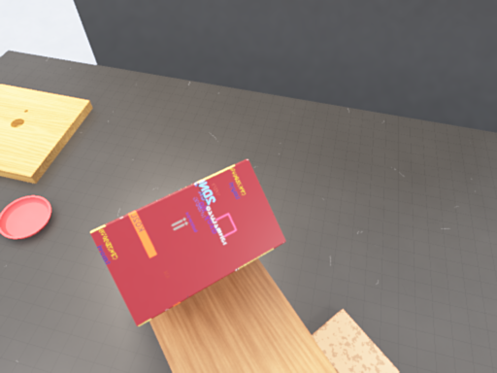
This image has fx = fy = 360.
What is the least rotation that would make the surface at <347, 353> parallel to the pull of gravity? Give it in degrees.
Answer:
about 90°
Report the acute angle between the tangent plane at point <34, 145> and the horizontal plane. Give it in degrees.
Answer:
about 0°
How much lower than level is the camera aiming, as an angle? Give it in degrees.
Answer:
about 53°
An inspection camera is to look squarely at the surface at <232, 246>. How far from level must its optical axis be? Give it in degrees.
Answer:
about 54°
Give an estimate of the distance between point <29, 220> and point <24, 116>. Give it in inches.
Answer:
about 6 inches
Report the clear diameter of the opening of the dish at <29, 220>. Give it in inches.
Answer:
about 2 inches
